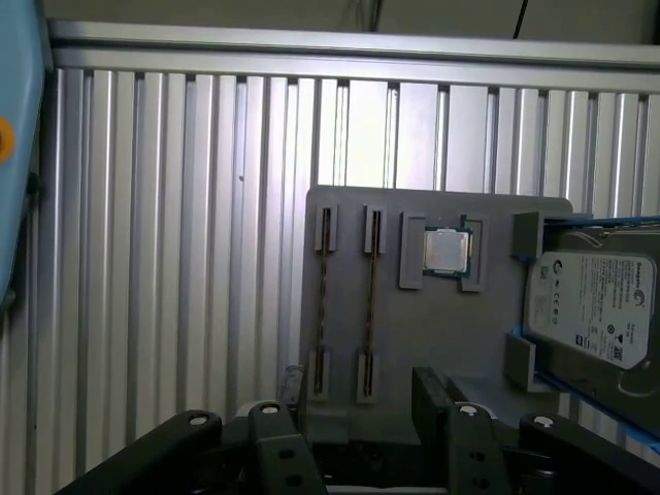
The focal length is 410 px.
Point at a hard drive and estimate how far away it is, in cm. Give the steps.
Location: (592, 319)
Endpoints: (591, 220), (591, 401)
Span in pixels = 401 - 220 = 181 px
Real span ≈ 10.5 cm
Depth = focal length · real span / span in pixels = 410 · 10.5 / 181 = 23.8 cm
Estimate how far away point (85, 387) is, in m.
0.322
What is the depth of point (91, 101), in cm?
31.7
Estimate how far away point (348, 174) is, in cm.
31.6
